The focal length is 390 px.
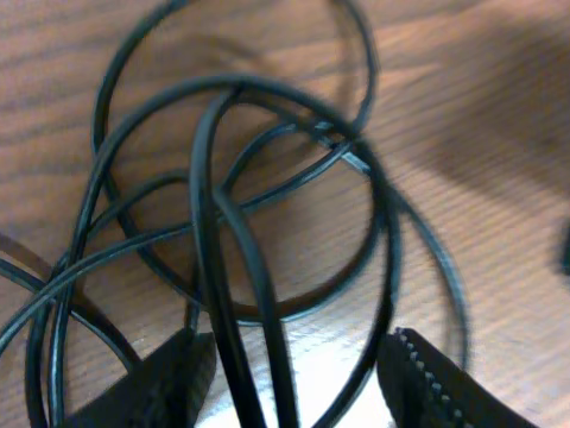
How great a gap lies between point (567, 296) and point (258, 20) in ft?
0.59

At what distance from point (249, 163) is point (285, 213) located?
0.02 metres

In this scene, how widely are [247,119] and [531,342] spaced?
0.15m

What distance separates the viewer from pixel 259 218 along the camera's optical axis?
153 millimetres

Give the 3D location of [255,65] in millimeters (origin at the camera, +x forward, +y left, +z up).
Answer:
(158, 12, 60)

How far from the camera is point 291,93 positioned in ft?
0.51

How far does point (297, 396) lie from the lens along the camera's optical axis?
0.15 m

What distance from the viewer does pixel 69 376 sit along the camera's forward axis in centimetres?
14.0

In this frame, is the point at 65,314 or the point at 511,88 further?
the point at 511,88

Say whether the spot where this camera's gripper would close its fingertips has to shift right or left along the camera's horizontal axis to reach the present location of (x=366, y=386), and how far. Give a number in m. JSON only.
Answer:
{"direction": "right", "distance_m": 0.030}

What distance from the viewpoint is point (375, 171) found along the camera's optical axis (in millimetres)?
159

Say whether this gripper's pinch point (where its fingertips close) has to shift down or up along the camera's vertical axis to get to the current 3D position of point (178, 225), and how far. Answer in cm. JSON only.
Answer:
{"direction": "up", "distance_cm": 3.0}

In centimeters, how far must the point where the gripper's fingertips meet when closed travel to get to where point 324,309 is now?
5.9

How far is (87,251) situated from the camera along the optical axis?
144mm

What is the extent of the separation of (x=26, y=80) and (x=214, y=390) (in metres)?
0.14

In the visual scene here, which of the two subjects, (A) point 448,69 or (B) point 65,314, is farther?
(A) point 448,69

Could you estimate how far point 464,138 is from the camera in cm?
16.6

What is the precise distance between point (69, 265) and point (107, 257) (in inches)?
0.53

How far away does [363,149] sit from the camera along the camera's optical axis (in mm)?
158

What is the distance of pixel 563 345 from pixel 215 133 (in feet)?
0.57

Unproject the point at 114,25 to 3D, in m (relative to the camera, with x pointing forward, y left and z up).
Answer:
(0.153, 0.067, 0.074)

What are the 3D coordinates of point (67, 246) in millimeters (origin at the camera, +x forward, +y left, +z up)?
(144, 80, -12)

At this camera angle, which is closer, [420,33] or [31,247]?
[31,247]

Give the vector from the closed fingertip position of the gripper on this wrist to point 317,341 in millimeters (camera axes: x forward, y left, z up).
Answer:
(56, -11, -16)

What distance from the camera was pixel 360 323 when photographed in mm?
154
